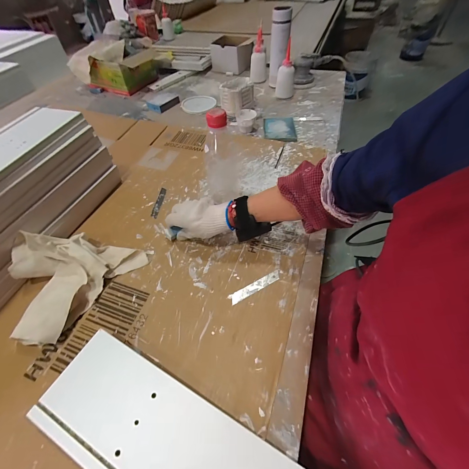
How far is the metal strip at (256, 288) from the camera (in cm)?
43.2
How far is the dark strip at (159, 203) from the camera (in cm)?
58.3
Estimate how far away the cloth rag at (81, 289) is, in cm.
42.2
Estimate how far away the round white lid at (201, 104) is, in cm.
91.7
